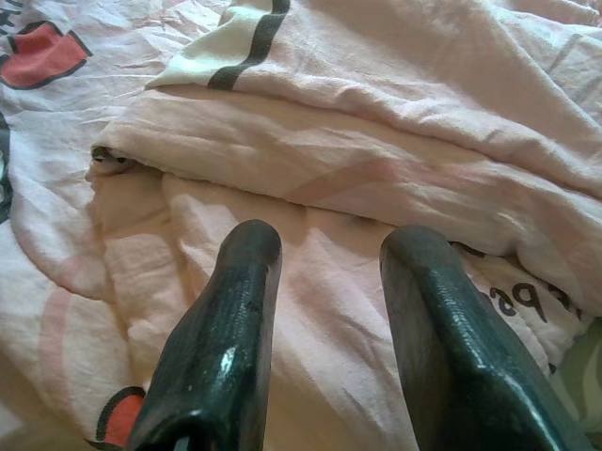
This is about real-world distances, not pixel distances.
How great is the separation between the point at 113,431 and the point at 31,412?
0.141ft

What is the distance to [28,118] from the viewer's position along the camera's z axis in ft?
0.847

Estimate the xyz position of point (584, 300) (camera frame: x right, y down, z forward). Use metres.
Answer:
(0.120, 0.032, 0.159)

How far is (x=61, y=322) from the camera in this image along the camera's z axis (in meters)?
0.187

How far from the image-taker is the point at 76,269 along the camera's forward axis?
0.200m

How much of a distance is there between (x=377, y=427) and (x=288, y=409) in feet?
0.120

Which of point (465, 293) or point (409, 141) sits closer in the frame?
point (465, 293)

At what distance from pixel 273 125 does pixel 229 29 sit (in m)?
0.060

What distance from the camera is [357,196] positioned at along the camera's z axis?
0.172 meters

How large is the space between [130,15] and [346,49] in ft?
0.737

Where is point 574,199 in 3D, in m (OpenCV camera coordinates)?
(0.113, -0.011, 0.156)

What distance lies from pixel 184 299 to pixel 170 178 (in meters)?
0.061

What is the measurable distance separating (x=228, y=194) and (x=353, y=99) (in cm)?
7.4

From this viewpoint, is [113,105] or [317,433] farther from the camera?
[113,105]

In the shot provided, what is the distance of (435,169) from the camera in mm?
165

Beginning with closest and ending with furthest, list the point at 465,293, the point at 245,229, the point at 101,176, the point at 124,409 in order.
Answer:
1. the point at 465,293
2. the point at 245,229
3. the point at 124,409
4. the point at 101,176

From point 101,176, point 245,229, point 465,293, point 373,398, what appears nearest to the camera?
point 465,293

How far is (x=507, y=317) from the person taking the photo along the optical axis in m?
0.160

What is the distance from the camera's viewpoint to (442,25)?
0.591 ft

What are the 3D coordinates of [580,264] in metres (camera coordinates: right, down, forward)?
(0.116, 0.016, 0.156)

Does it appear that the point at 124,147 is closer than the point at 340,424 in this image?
No

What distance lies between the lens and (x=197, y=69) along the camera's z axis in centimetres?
18.4

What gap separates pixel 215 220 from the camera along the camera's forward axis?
0.596 ft
